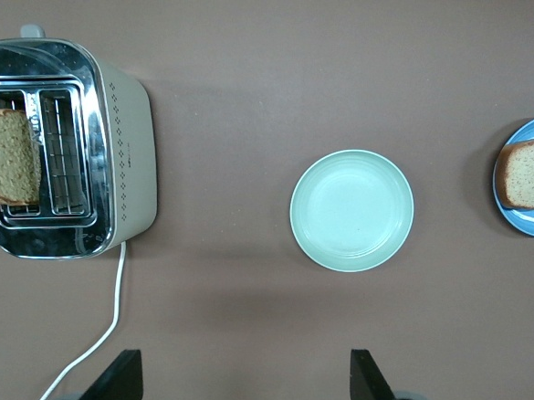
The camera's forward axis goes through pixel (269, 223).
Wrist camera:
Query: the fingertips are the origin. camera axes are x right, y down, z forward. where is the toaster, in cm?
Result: (-19.4, -18.9, 23.0)
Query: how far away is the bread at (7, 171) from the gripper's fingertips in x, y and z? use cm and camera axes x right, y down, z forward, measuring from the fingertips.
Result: (-27.9, -12.0, 22.3)
